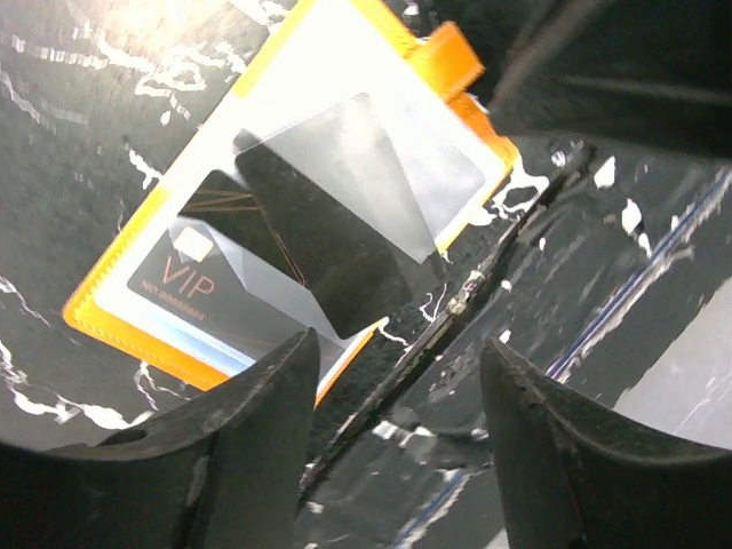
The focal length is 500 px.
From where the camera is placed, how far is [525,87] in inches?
5.67

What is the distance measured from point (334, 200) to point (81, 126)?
87mm

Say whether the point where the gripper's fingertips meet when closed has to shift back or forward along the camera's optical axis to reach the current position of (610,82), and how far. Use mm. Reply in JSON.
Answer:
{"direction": "back", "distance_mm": 20}

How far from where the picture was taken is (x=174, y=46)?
17.0cm

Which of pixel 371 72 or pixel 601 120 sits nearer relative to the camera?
pixel 601 120

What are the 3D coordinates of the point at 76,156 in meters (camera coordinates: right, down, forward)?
(-0.097, -0.040, 0.173)

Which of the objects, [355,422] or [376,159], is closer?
[376,159]

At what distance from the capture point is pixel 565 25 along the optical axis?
0.397ft

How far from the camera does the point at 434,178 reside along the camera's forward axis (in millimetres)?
194

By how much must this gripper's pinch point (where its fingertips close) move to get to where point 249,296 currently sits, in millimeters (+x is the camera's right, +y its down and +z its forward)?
(-53, -11, 44)

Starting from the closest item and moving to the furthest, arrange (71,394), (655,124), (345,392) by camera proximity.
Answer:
(655,124) < (71,394) < (345,392)

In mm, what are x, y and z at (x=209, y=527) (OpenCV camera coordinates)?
(-21, 34, 67)

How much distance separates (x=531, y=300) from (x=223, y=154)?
0.160 meters

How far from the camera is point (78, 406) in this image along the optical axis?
20.2cm

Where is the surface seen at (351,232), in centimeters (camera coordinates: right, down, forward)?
(-0.5, -1.6, 19.3)

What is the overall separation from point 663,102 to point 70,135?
0.183 meters

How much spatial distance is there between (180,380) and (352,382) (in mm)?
74

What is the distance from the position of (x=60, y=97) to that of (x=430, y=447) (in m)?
0.219

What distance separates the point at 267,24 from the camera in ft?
0.571

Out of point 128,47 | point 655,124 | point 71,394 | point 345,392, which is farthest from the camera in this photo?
point 345,392

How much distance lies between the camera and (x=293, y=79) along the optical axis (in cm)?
17.1

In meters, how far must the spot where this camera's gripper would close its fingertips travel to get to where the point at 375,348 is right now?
0.080

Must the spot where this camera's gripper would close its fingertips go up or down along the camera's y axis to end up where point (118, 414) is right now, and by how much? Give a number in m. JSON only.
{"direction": "down", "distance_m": 0.038}

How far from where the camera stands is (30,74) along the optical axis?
163mm

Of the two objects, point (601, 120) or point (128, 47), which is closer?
point (601, 120)

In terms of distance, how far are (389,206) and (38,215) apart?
12.2 centimetres

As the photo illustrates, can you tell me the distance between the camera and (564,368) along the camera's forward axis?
0.849ft
